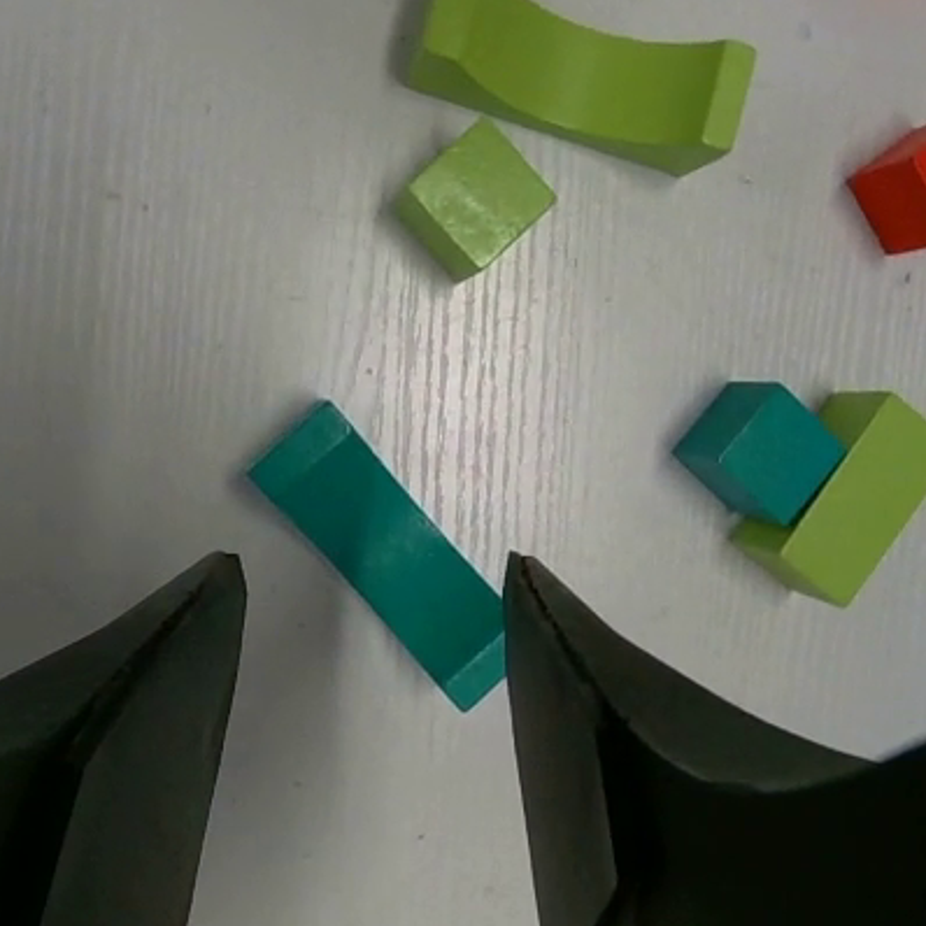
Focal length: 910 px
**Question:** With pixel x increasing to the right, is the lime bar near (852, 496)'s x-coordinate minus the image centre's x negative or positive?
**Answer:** Positive

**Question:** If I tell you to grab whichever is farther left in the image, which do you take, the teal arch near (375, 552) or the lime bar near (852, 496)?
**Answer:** The teal arch

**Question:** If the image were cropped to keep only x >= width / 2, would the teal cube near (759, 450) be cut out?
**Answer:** No

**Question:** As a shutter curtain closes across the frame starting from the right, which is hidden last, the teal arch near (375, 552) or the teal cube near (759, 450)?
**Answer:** The teal arch

